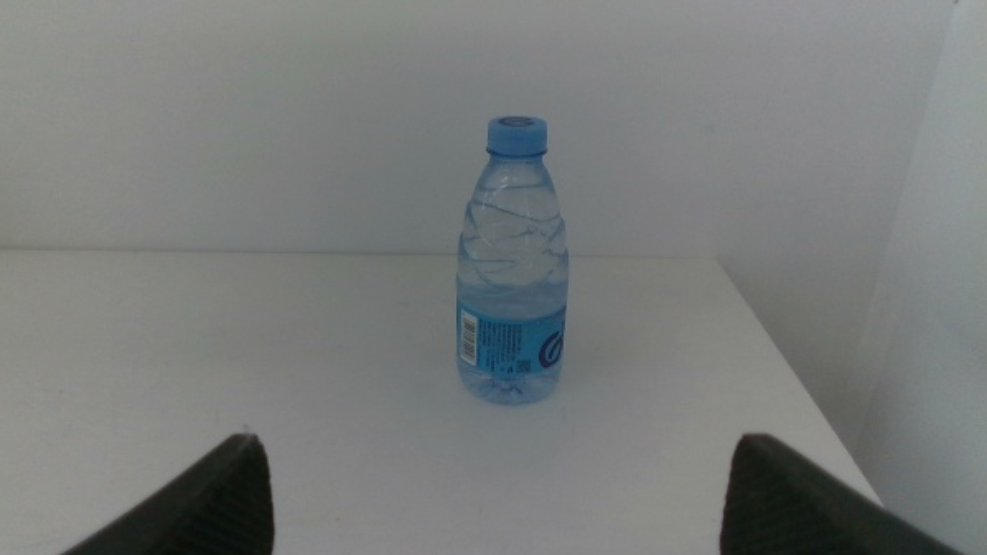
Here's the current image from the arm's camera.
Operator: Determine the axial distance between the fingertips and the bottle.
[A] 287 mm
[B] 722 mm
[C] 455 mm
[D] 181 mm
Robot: [A]
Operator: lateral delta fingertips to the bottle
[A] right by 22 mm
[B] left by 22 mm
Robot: [A]
